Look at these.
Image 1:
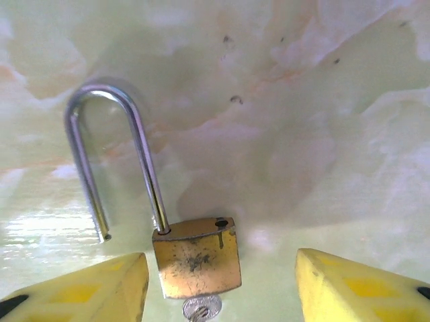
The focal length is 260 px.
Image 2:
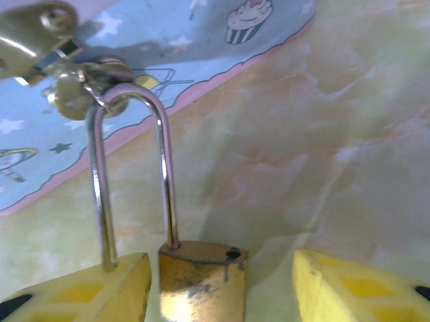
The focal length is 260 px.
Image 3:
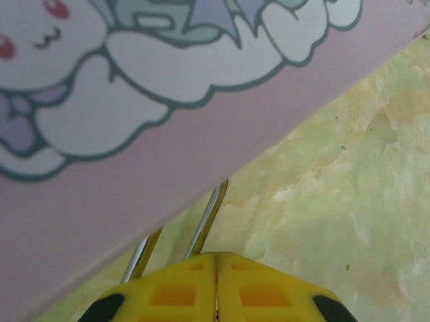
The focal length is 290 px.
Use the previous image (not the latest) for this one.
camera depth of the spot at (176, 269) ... 8.3 centimeters.
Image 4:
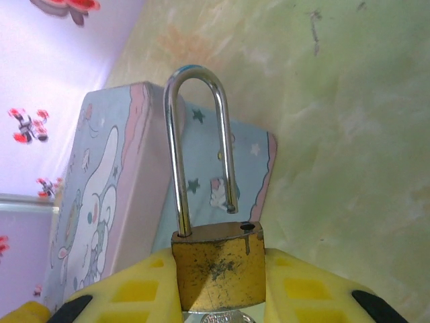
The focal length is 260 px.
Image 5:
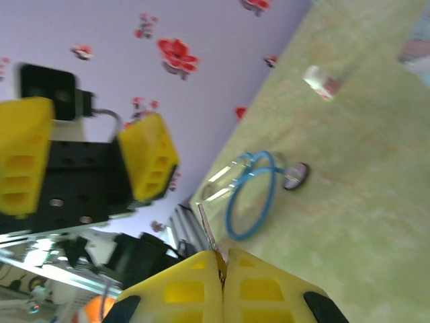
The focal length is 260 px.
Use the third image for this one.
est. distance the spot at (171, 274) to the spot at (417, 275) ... 22.4 centimeters.
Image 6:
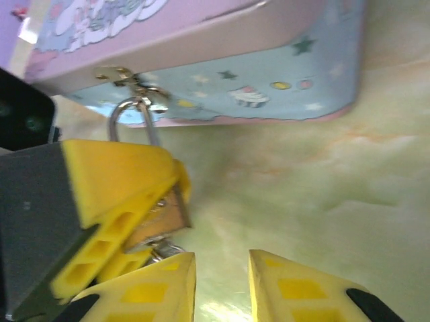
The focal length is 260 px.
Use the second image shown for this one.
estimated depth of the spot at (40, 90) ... 6.4 centimeters.
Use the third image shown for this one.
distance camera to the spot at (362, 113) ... 19.6 centimeters.
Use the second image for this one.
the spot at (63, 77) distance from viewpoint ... 6.2 centimeters.
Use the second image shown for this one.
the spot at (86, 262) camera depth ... 10.8 centimeters.
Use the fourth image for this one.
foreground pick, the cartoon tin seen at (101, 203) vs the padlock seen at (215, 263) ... The padlock.
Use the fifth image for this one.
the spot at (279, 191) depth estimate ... 39.5 centimeters.
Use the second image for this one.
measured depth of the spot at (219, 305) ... 8.2 centimeters.
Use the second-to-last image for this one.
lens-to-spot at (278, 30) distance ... 75.6 centimeters.
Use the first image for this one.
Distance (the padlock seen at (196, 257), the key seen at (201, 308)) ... 3.6 centimeters.
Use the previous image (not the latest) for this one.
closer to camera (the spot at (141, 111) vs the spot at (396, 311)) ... The spot at (396, 311).
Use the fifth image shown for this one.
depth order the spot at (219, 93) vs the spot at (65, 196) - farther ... The spot at (219, 93).
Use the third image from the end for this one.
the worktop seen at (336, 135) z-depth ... 11.6 centimeters.
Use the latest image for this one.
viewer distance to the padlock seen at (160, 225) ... 10.3 centimeters.
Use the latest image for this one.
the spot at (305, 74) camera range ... 8.8 centimeters.
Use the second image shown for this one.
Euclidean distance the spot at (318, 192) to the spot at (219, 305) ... 5.2 centimeters.
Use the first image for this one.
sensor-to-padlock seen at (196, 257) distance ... 9.3 centimeters.
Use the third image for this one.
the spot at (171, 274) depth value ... 7.3 centimeters.
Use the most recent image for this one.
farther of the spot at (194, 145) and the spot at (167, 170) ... The spot at (194, 145).
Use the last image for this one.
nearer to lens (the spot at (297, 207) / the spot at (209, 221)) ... The spot at (297, 207).
